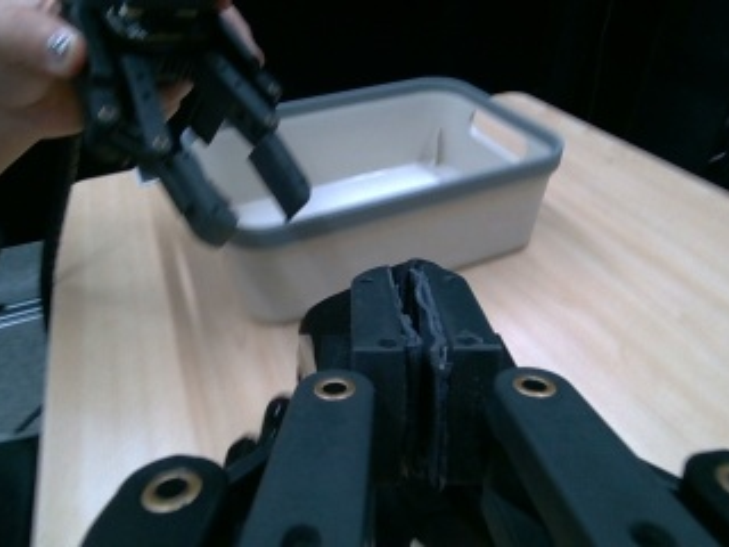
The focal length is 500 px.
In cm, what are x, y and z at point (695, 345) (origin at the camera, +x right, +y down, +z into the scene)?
(22.2, 4.8, 32.9)

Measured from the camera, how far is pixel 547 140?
38.5 cm

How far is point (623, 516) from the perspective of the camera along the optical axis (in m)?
0.049

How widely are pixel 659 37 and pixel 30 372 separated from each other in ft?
6.245

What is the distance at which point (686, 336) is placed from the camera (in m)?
0.336

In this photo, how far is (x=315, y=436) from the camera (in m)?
0.061

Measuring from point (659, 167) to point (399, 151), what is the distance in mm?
276

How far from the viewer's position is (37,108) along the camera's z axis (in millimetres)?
271

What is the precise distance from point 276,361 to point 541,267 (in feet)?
0.723

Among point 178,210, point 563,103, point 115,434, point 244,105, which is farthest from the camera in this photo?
point 563,103

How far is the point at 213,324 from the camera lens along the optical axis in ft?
1.174

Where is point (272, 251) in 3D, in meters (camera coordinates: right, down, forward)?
(-0.057, -0.013, 0.304)

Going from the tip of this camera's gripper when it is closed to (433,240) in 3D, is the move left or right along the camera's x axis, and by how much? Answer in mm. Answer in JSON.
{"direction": "right", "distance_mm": 41}

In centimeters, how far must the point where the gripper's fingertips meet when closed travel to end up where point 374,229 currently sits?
21.4

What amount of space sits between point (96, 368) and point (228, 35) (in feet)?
0.748

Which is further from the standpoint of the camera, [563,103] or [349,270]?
[563,103]

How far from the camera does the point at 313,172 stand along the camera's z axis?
0.495 m

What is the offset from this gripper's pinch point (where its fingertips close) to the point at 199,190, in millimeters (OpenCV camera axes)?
(-78, -41, 95)

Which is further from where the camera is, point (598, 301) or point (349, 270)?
point (598, 301)

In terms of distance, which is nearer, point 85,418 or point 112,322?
point 85,418

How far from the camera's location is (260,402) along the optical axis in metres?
0.304

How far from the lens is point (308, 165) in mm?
489

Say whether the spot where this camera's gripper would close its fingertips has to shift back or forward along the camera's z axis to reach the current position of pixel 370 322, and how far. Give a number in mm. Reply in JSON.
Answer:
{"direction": "back", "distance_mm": 24}

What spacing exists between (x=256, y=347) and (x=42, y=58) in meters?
0.203

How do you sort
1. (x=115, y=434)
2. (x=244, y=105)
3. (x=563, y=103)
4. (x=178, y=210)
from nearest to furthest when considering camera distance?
1. (x=178, y=210)
2. (x=244, y=105)
3. (x=115, y=434)
4. (x=563, y=103)

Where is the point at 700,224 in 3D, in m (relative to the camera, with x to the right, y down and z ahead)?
(0.298, -0.044, 0.437)

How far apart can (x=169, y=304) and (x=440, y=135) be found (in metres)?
0.313
